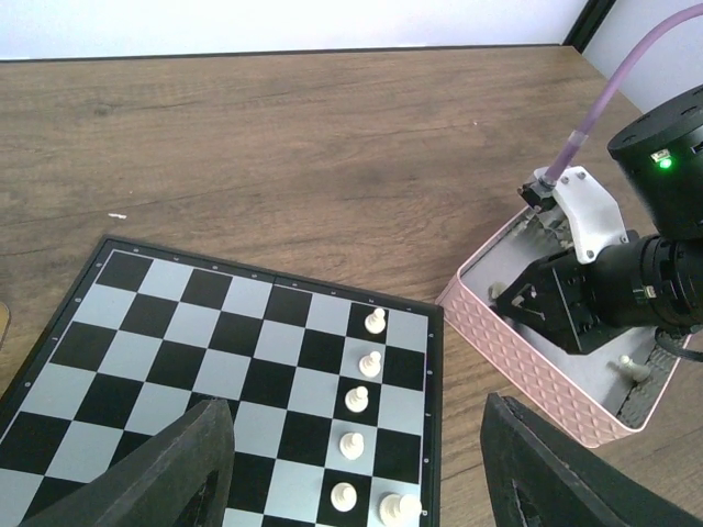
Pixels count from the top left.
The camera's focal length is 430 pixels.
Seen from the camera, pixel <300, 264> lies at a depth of 14.9 inches.
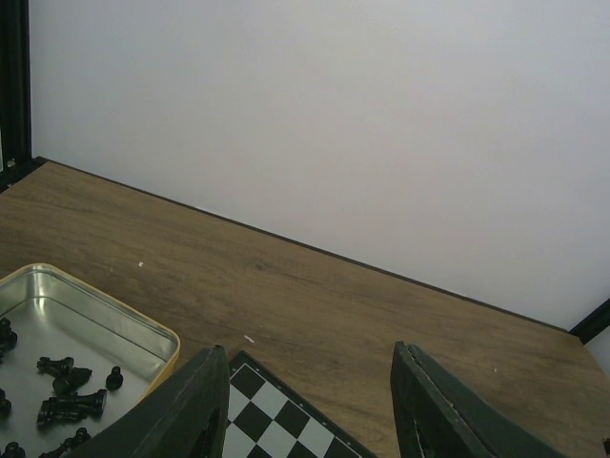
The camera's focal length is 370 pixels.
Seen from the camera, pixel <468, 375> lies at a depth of 23.1 inches.
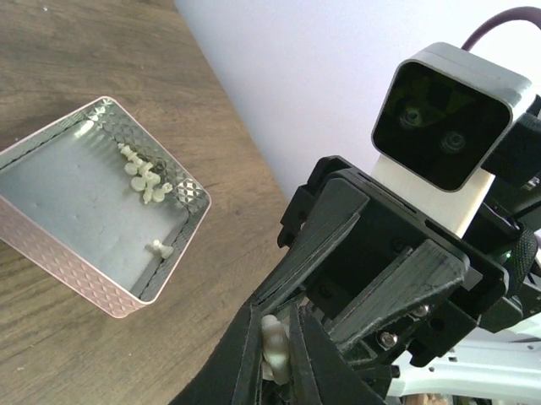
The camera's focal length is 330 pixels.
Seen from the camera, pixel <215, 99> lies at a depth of 24.8 inches.
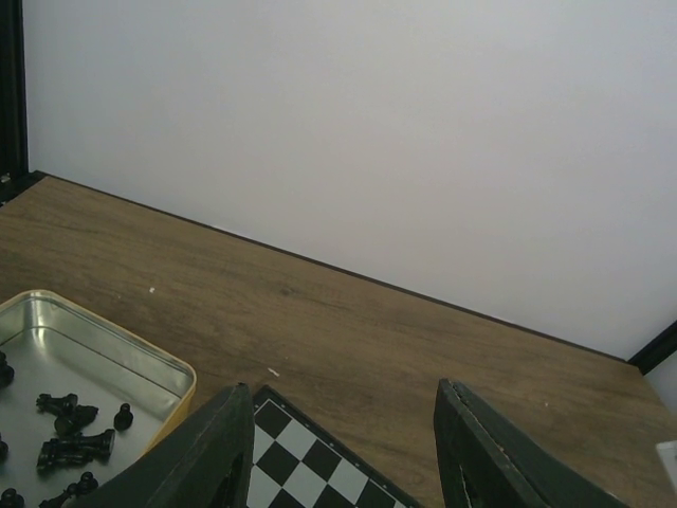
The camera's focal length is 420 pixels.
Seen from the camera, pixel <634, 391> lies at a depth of 29.7 inches.
